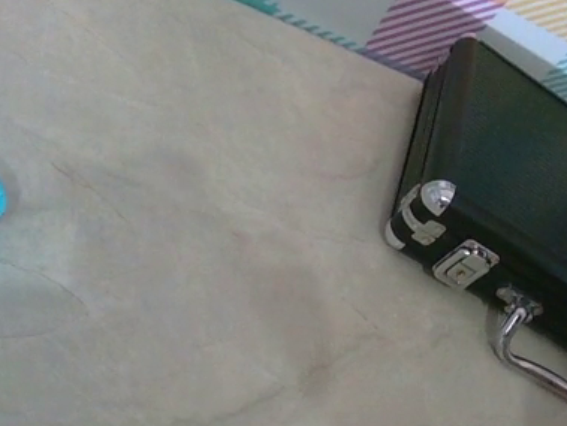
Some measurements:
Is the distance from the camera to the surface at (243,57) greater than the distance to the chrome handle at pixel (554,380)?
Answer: Yes.
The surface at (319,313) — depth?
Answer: Approximately 0.343 m.
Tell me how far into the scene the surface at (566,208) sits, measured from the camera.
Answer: Approximately 0.399 m.
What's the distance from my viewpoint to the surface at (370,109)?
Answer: Approximately 0.478 m.
